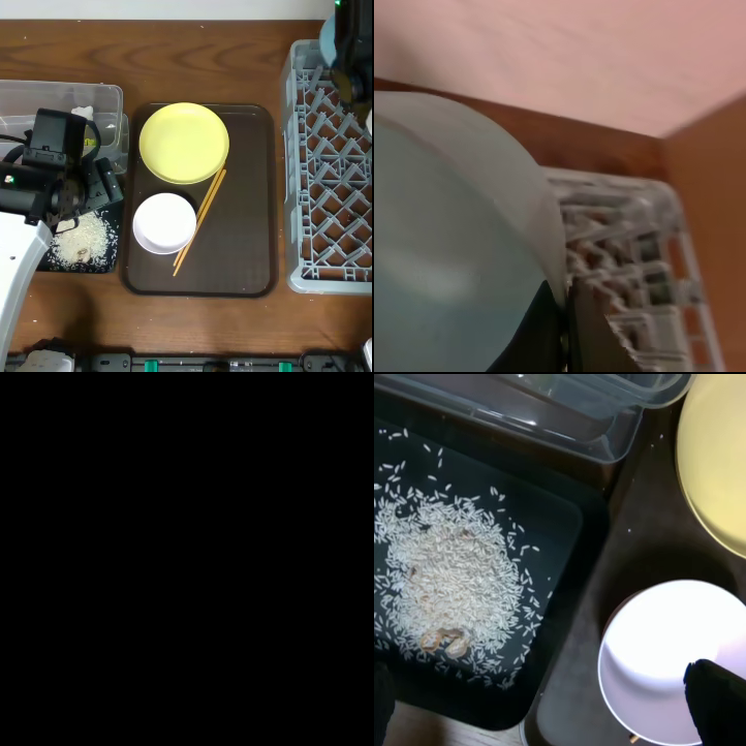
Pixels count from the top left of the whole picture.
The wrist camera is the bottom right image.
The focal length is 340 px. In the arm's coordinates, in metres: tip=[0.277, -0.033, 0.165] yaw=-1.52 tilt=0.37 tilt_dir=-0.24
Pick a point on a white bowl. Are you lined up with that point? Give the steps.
White bowl: pixel (680, 658)
Spot straight below the gripper: (512, 580)
Gap right in the image ~ 0.142 m
Gap up in the image ~ -0.067 m
Image right, in the arm's axes = (cos(yaw), sin(yaw)) = (cos(-1.52), sin(-1.52)) = (0.051, -0.999)
Image up, in the arm's axes = (-sin(yaw), cos(yaw)) = (0.999, 0.051)
Move = gap right * image right + gap up * image up = 0.142 * (0.051, -0.999) + (-0.067) * (0.999, 0.051) = (-0.060, -0.145) m
New position = tip + move = (0.277, -0.033) + (-0.060, -0.145) = (0.217, -0.178) m
Length of the move = sqrt((-0.060)**2 + (-0.145)**2) = 0.157 m
Lined up (within 0.02 m)? 0.157 >= 0.02, so no
